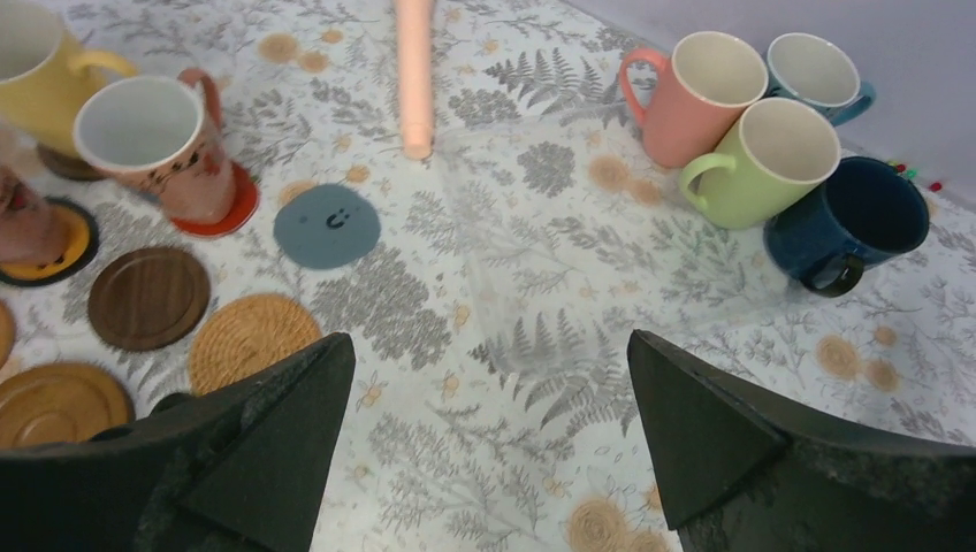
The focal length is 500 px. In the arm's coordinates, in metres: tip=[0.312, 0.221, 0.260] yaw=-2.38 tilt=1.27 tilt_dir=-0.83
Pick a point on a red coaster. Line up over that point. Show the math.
Red coaster: pixel (243, 199)
Where the gripper would land: (468, 432)
Offset right in the image ≈ -0.201 m
Offset up in the image ≈ 0.195 m
Image right, in the arm's axes = (cos(yaw), sin(yaw)) = (cos(-2.38), sin(-2.38)) = (-0.724, -0.690)
Image up, in the arm's axes = (-sin(yaw), cos(yaw)) = (0.690, -0.724)
Move = offset right * image right + offset up * image up = -0.201 * (-0.724, -0.690) + 0.195 * (0.690, -0.724) = (0.280, -0.002) m
Goal = tip + move = (0.312, 0.221) + (0.280, -0.002) = (0.592, 0.219) m
Length of the move = sqrt(0.280^2 + (-0.002)^2) = 0.280 m
Lined up before the move (within 0.02 m)? 0.280 >= 0.02, so no
